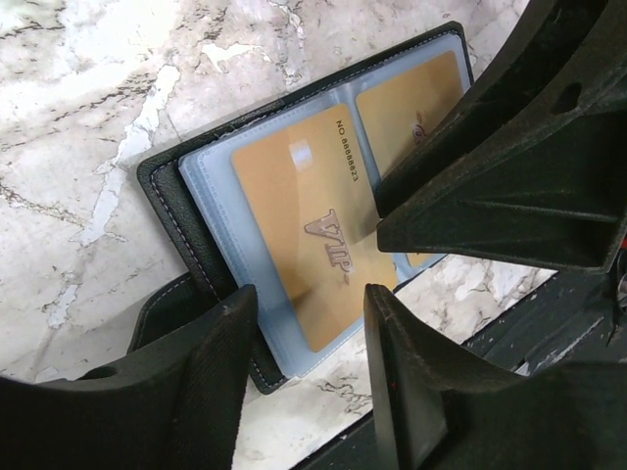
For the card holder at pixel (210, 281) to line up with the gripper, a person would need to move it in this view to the right.
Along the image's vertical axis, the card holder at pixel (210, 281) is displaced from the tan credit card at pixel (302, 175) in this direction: down.
